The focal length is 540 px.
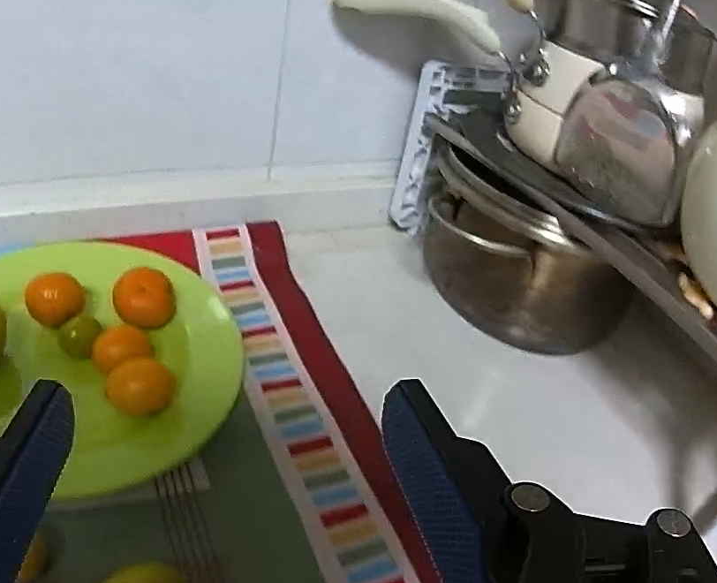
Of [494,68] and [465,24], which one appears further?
[494,68]

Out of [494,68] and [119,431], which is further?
[494,68]

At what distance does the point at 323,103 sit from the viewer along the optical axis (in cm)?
43.9

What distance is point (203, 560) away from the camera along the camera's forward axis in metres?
0.235

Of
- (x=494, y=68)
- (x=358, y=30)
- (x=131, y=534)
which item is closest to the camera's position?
(x=131, y=534)

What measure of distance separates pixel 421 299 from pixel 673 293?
214 millimetres

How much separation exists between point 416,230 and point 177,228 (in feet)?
0.745

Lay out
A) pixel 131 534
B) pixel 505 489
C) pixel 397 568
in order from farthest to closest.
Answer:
pixel 397 568, pixel 131 534, pixel 505 489

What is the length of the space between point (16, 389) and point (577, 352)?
1.365 feet

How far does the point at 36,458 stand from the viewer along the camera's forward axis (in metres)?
0.084

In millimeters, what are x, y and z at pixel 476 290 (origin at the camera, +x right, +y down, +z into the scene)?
(92, 0, 415)

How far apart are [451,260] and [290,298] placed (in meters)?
0.131

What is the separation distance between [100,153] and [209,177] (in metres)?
0.094

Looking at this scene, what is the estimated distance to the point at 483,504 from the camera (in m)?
0.082

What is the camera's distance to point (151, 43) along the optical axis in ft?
1.111

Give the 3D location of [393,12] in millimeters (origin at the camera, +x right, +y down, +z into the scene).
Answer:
(34, -201, 364)

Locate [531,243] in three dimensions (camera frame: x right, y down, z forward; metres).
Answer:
(0.122, -0.031, 0.368)

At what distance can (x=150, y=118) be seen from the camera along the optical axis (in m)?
0.374

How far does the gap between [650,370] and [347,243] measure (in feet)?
0.996

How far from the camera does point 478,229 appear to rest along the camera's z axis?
0.390m

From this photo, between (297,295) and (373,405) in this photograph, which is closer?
(373,405)

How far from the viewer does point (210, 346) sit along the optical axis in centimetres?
32.8

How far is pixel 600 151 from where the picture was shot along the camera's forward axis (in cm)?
32.1
